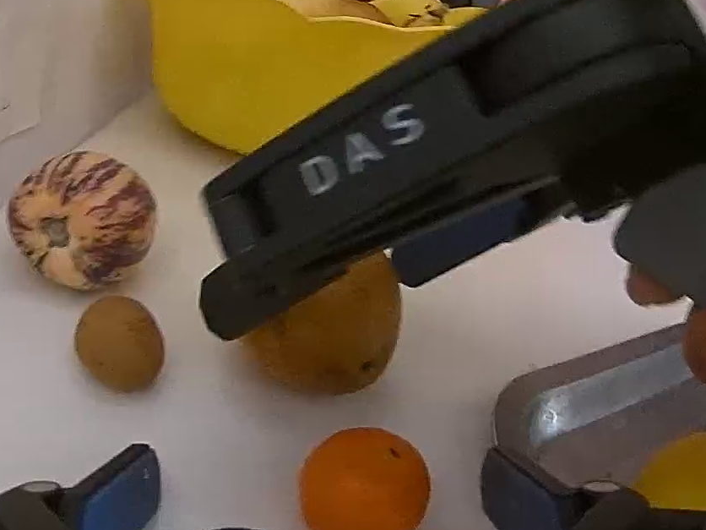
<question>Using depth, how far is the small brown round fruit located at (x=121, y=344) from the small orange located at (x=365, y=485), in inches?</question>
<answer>3.2</answer>
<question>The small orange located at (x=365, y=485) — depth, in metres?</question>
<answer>0.146</answer>
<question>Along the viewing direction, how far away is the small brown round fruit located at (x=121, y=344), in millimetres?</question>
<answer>177</answer>
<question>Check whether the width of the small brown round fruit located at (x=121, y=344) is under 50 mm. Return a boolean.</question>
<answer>True</answer>
